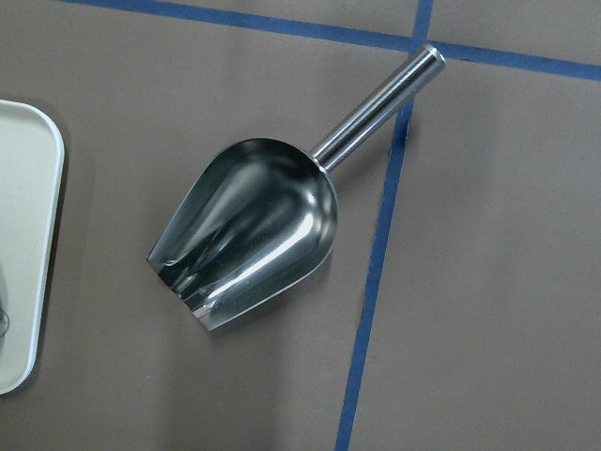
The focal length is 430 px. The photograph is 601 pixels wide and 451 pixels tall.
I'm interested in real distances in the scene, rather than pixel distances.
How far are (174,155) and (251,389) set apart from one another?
174 millimetres

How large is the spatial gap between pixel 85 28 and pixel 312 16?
0.155 m

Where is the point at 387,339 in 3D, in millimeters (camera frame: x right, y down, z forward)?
(60, 81, 302)

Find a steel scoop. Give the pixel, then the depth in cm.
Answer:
[248, 225], 27.5 cm

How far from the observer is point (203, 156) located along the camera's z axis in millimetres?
298

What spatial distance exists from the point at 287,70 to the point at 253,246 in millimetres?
120

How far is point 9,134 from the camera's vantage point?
0.965 feet

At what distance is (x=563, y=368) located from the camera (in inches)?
11.68

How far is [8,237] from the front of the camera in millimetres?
300

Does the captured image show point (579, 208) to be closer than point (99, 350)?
Yes

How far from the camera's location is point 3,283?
11.91 inches

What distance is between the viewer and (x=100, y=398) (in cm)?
31.4

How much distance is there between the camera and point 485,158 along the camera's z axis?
11.40 inches

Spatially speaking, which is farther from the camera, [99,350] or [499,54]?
[99,350]

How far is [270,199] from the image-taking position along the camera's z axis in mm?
272

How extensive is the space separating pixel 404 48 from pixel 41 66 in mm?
247

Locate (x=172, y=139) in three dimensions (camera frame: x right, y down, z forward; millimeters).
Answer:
(-88, -58, 297)
